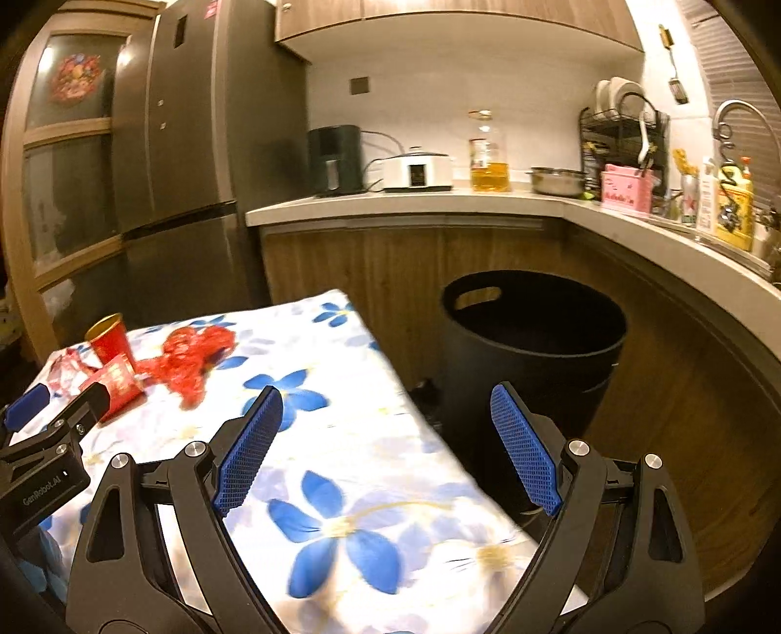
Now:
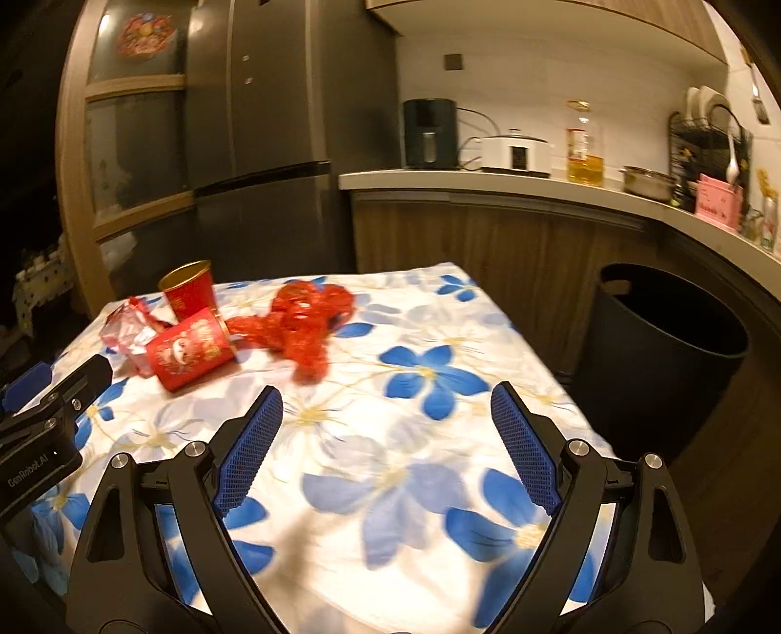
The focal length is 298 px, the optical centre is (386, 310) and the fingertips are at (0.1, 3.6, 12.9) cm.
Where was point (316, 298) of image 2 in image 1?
[194, 339]
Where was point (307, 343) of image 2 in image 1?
[185, 377]
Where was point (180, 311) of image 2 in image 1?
[102, 357]
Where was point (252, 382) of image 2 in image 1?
[156, 411]
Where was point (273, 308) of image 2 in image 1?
[164, 350]
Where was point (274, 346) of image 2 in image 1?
[167, 381]
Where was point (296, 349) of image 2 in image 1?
[176, 383]
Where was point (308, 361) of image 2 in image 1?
[186, 392]
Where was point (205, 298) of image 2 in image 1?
[120, 345]
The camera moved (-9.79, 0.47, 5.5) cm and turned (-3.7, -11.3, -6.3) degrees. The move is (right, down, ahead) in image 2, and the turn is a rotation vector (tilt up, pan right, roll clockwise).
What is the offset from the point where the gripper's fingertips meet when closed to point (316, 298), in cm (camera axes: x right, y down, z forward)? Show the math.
Match in image 1: (194, 339)
Lens distortion: too large to triangulate
Depth by eye ~ 28.4 cm
Right of the camera = (x - centre x) * depth / focal length = (316 - 386) * 28.4 / 298 = -6.7 cm
Down from the camera = (y - centre y) * depth / focal length = (298 - 310) * 28.4 / 298 = -1.1 cm
From the fingertips = (right, down, depth) - fingertips = (-6.7, -1.1, 28.4) - (0.1, 3.6, 12.9) = (-6.8, -4.7, 15.5) cm
Between the fingers? no
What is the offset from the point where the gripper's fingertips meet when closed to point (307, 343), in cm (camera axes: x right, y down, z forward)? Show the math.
Match in image 1: (185, 377)
Lens distortion: too large to triangulate
Depth by eye ~ 24.3 cm
Right of the camera ~ -6.6 cm
Down from the camera ~ 2.8 cm
From the fingertips = (right, down, depth) - fingertips = (-6.6, 2.8, 24.3) - (0.1, 3.6, 12.9) = (-6.7, -0.8, 11.4) cm
Between the fingers? no
